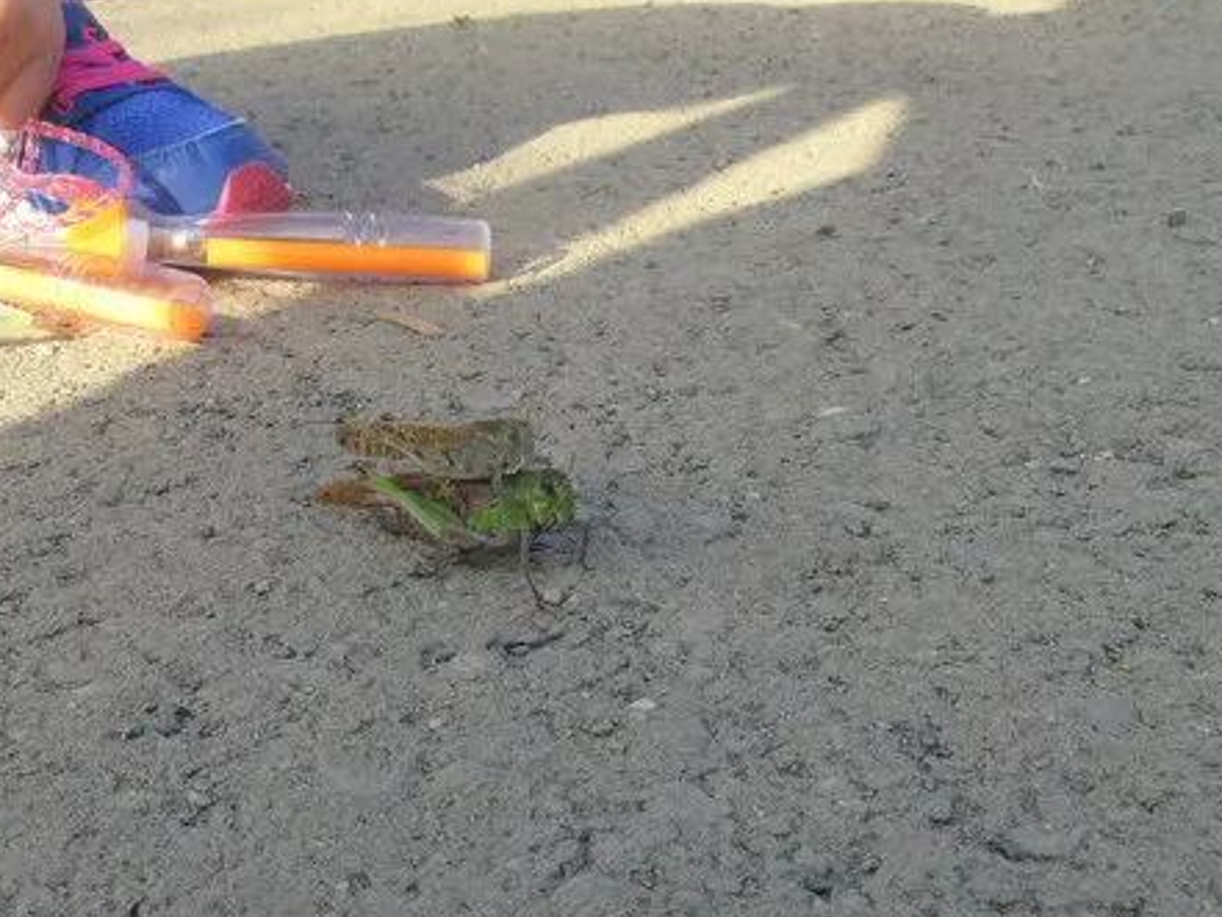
- What's the camera's distance to the clear plastic handle at <328, 245> (inches)?
- 36 inches from the camera.
- How far does the clear plastic handle at <328, 245> extend at its longest (inches)?
- Around 5 inches long.
- the depth at the child's sneaker at <139, 131> (inches)?
- Its depth is about 38 inches.
